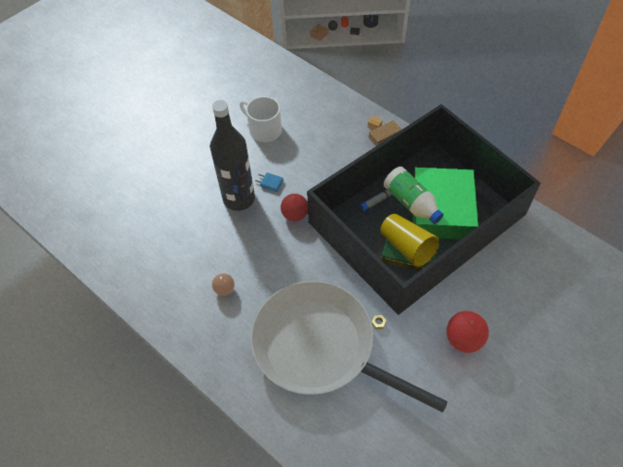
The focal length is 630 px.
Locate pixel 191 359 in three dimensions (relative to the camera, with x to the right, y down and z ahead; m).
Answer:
(-0.238, 0.250, 1.260)

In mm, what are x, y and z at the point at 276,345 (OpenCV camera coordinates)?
(-70, 224, 1267)

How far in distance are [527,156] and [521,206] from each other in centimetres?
112.3

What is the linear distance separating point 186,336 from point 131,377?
0.761 m

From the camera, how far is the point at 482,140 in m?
1.396

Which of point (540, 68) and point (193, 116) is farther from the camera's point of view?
point (540, 68)

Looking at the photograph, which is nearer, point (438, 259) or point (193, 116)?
point (438, 259)

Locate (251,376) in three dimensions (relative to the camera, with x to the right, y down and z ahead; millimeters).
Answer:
(-117, 281, 1237)

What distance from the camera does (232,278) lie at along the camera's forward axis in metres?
1.319

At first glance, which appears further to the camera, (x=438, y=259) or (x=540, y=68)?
(x=540, y=68)

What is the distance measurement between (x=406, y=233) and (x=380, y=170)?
23.8 centimetres

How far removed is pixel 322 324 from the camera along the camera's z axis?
4.227ft

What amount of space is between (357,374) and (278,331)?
19.4 centimetres

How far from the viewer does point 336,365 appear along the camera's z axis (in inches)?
48.82

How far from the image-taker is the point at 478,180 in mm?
1482

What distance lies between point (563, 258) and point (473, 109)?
4.220ft

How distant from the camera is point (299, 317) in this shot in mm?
1299

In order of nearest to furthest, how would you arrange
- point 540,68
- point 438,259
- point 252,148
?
point 438,259
point 252,148
point 540,68

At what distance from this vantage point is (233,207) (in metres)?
1.442

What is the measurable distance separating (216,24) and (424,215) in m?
0.897

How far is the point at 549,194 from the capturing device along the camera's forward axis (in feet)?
7.496

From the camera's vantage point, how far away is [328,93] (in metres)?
1.652

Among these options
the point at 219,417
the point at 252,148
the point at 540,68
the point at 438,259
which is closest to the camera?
the point at 438,259
